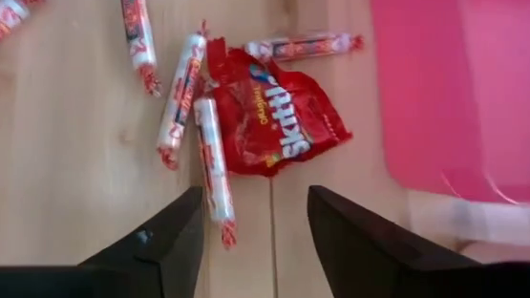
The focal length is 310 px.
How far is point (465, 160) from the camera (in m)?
0.131
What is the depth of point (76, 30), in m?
0.165
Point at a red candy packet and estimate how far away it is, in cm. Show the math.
Location: (282, 126)
Endpoints: (218, 112), (324, 91)
Size in pixels = sqrt((324 - 218)^2 + (112 - 91)^2) = 108 px
Real size: about 5.8 cm
Distance from the camera = focal length * real size / size in pixels = 310 * 5.8 / 108 = 16.6 cm
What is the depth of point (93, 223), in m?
0.153
